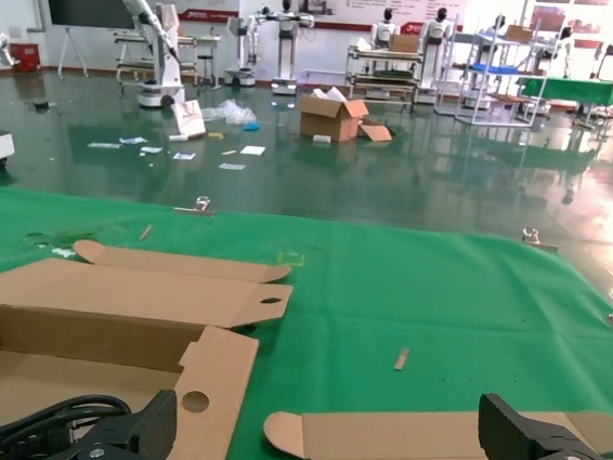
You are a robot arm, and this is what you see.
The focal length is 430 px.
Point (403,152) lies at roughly 388 centimeters from the camera.
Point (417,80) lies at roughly 527 centimeters from the camera.
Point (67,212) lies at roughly 71 centimeters from the camera.
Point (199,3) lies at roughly 534 centimeters from the camera.
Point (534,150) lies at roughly 410 centimeters from the camera.
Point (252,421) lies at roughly 37 centimeters from the camera.
